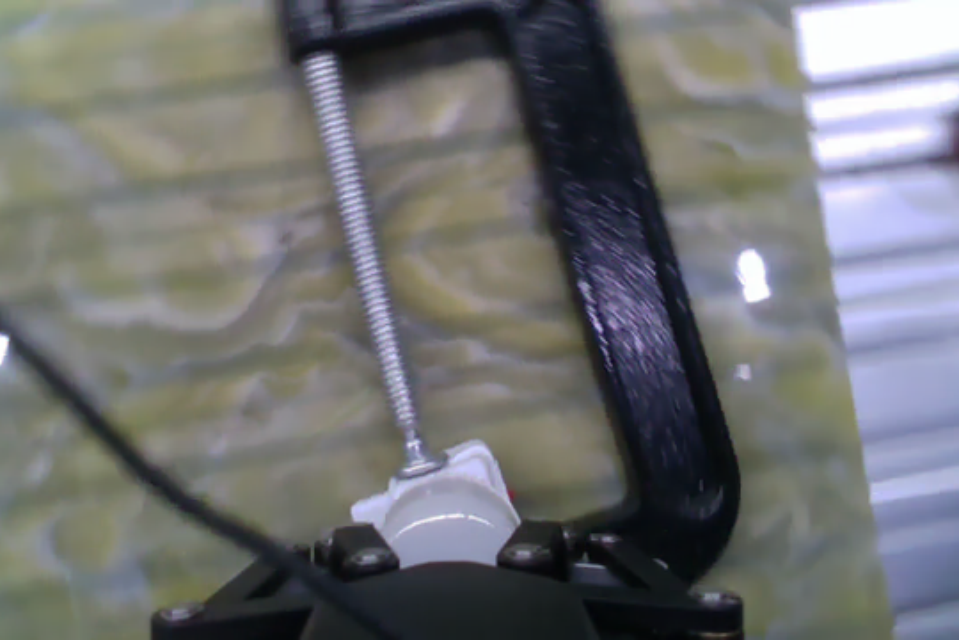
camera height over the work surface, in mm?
346mm

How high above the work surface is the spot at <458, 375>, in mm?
0mm

